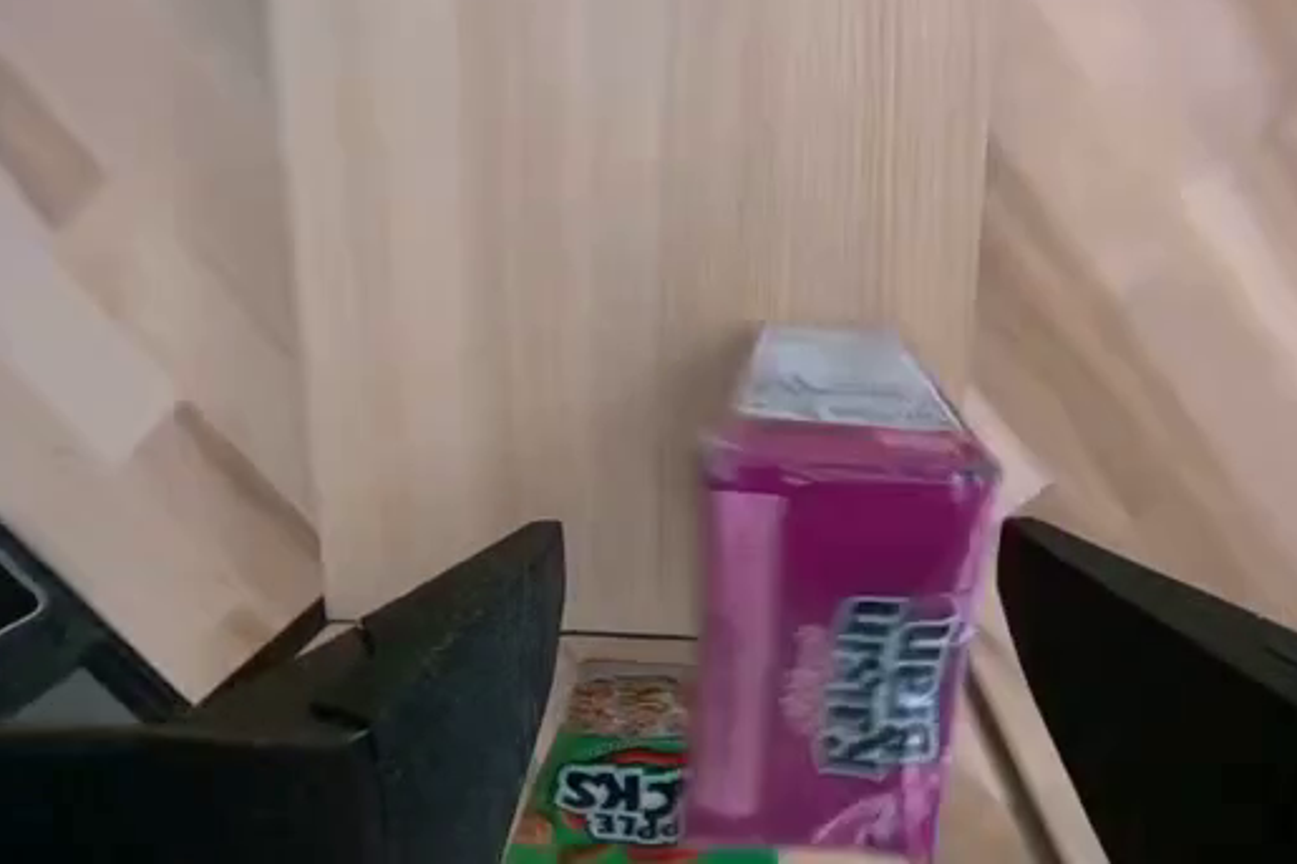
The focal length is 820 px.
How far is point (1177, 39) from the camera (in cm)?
25.7
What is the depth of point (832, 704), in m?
0.124
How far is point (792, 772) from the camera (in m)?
0.126
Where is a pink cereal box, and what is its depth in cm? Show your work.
Pixel: (847, 623)
Edges: (706, 579), (979, 604)
Size in the image = sqrt((979 - 706)^2 + (604 - 579)^2) = 274 px
Actual size: about 4.0 cm
Distance = focal length * actual size / size in the image = 820 * 4.0 / 274 = 12.0 cm
